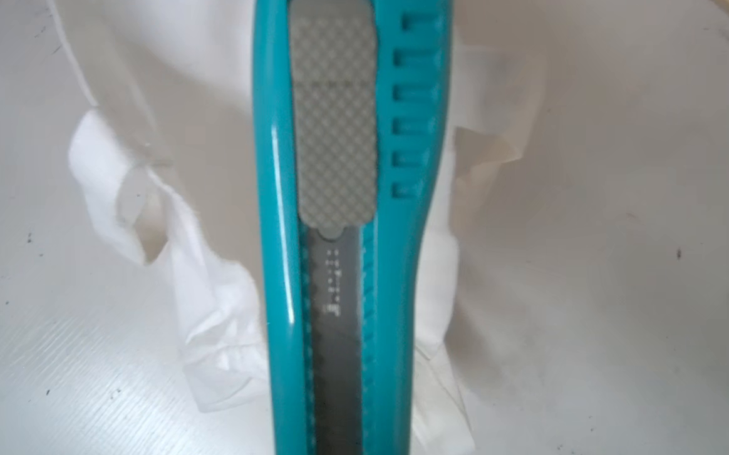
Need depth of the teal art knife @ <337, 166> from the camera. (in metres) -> About 0.072 m
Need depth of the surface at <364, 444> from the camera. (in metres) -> About 0.079 m
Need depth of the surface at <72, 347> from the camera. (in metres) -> About 0.317 m
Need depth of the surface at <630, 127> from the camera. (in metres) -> About 0.420 m
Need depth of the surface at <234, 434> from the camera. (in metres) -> About 0.317 m
